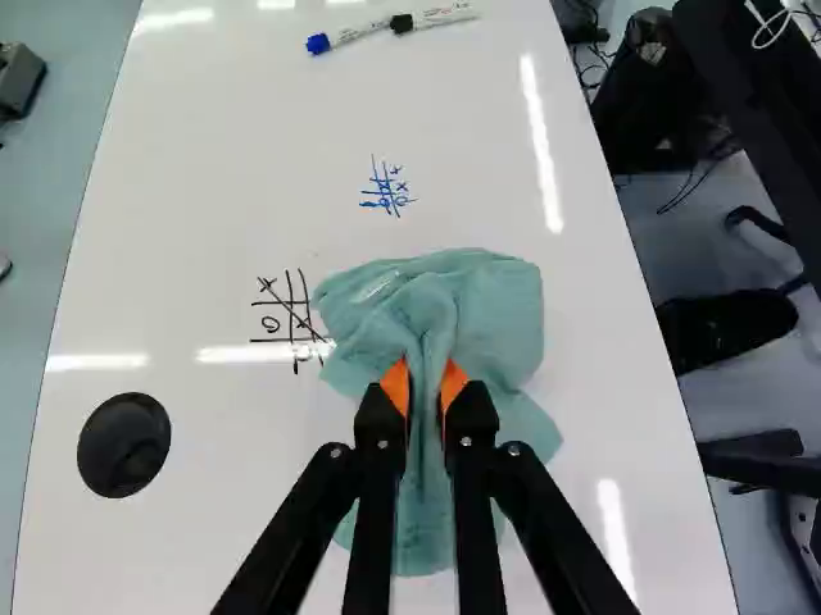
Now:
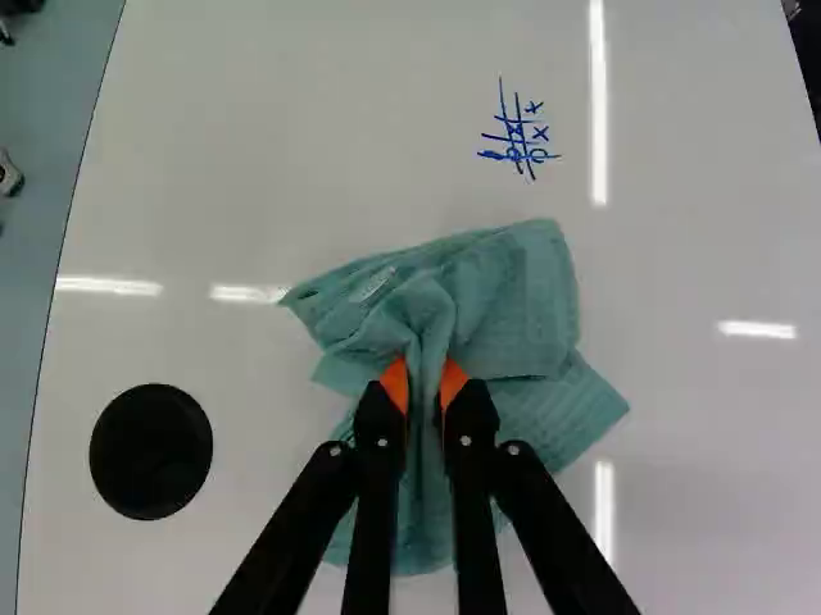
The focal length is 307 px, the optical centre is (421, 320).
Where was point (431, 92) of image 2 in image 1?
[324, 168]
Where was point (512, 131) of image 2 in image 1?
[382, 187]
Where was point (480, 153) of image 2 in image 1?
[361, 204]
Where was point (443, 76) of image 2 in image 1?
[332, 156]
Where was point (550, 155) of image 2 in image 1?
[410, 200]
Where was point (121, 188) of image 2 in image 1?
[101, 255]
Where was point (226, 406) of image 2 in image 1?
[178, 404]
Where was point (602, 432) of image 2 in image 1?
hidden
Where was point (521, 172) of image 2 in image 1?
[390, 213]
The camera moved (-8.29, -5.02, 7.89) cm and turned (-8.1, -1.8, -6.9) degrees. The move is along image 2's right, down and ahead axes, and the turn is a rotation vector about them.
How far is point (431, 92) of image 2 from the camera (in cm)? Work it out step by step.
Same point in image 1: (324, 168)
Lens distortion: small
With the camera's turn undone = (324, 168) rotated by (8.1, 1.8, 6.9) degrees = (350, 100)
Shift in x = 350 - 431 = -81 px
Pixels from centre = 350 - 421 = -71 px
Depth = (focal length * move right - pixels from centre * move ahead) / shift = (307 * (-8.29) - (-71) * 7.89) / (-81) = (-2545.03 - (-560.19)) / (-81) = -1984.84 / (-81) = 24.5 cm
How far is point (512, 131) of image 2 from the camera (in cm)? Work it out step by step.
Same point in image 1: (382, 187)
Lens distortion: small
With the camera's turn undone = (382, 187) rotated by (8.1, 1.8, 6.9) degrees = (409, 129)
Shift in x = 409 - 512 = -103 px
Pixels from centre = 409 - 421 = -12 px
Depth = (focal length * move right - pixels from centre * move ahead) / shift = (307 * (-8.29) - (-12) * 7.89) / (-103) = (-2545.03 - (-94.68)) / (-103) = -2450.35 / (-103) = 23.8 cm
